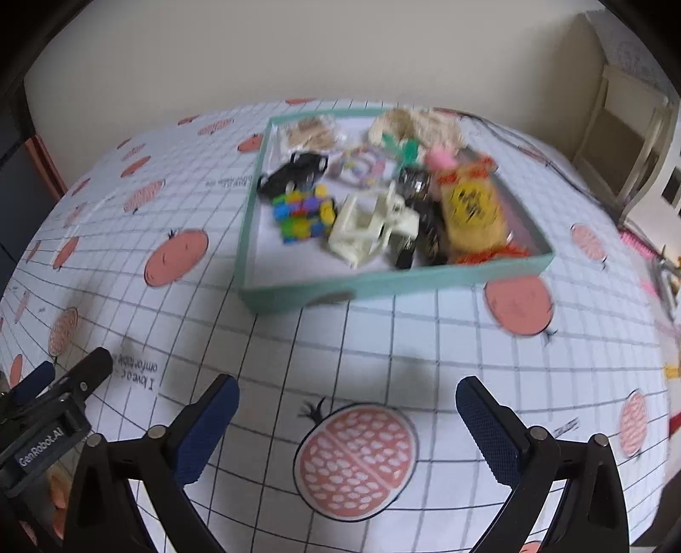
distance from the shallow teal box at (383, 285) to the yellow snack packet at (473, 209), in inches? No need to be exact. roughly 3 in
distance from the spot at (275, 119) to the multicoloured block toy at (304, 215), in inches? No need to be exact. roughly 9 in
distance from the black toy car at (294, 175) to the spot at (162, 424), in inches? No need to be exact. roughly 9 in
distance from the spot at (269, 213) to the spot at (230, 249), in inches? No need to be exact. roughly 2 in
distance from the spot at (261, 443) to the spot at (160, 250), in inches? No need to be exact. roughly 8 in
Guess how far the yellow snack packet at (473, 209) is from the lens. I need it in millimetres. 146 mm, roughly.
